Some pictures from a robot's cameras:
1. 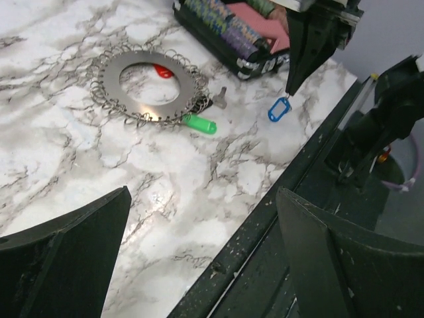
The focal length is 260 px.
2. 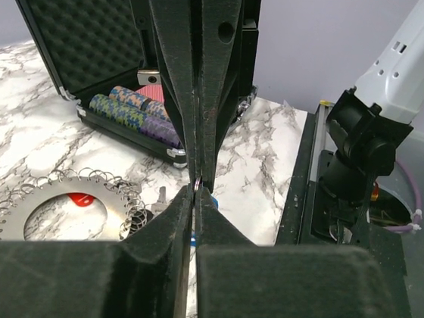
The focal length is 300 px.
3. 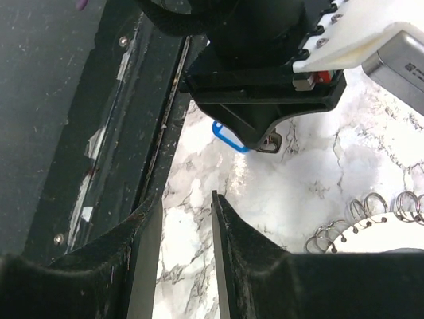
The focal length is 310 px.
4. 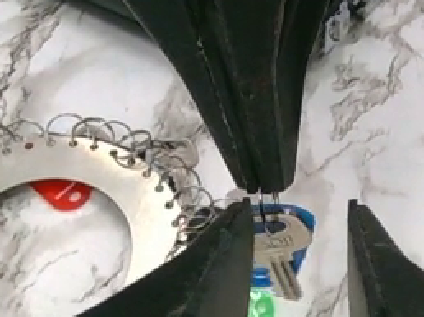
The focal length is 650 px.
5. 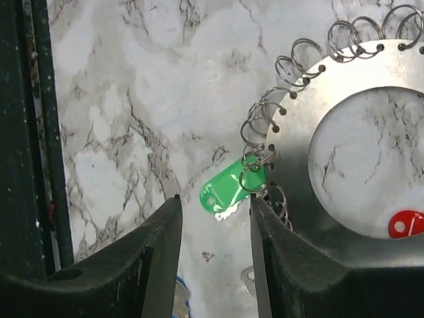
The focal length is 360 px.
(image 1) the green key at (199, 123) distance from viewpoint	361 mm
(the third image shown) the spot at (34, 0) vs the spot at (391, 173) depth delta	192 mm
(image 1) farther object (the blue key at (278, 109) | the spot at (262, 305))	the blue key at (278, 109)
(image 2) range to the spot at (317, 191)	436 mm
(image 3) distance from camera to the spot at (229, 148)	302 mm
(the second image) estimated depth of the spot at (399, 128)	338 mm
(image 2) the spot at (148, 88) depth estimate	572 mm
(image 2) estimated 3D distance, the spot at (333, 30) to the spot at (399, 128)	343 mm
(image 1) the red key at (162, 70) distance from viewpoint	399 mm
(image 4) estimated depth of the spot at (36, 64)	416 mm
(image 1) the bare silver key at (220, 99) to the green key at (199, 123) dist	72 mm
